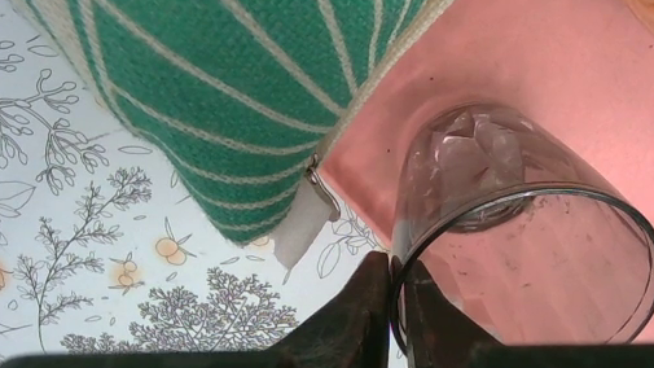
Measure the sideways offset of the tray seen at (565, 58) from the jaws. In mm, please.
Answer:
61 millimeters to the right
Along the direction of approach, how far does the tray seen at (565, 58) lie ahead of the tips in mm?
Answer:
Approximately 77 millimeters
